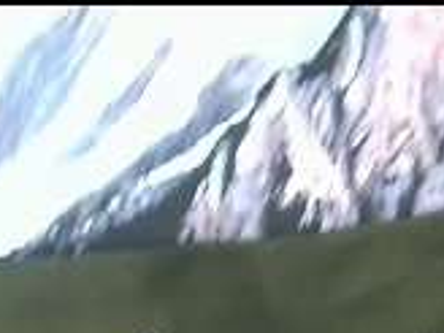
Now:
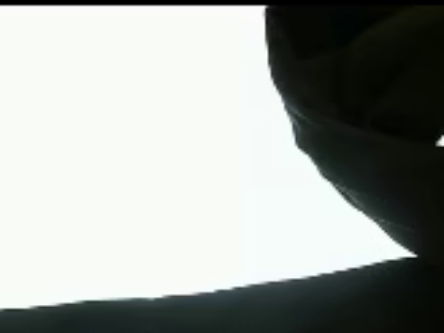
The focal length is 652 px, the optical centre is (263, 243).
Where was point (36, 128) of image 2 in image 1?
[133, 56]
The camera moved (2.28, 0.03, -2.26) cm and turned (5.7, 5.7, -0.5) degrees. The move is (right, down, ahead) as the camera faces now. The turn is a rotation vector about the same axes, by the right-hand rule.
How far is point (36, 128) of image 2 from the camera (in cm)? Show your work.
In image 1: (133, 56)
Lens distortion: small
Without the rotation = (133, 56) rotated by (-5.7, -5.7, 0.5) degrees = (69, 119)
Disparity in x = 69 - 36 = 33 px
Pixels from centre = 69 - 263 = -194 px
Depth = (focal length · move right - pixels from centre · move ahead) / disparity = (652 · 2.28 - (-194) · (-2.26)) / 33 = (1486.56 - 438.44) / 33 = 1048.12 / 33 = 31.8 cm
